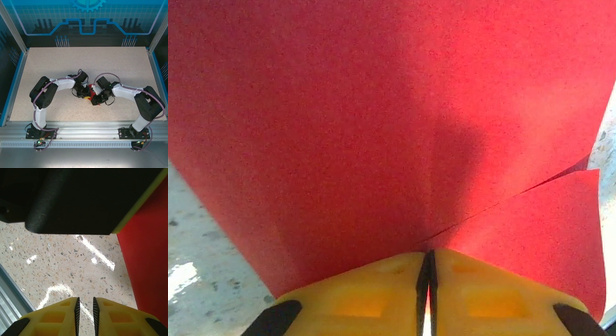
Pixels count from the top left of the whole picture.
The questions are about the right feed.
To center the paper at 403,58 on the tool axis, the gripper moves 0.4 centimeters left and 5.8 centimeters up.
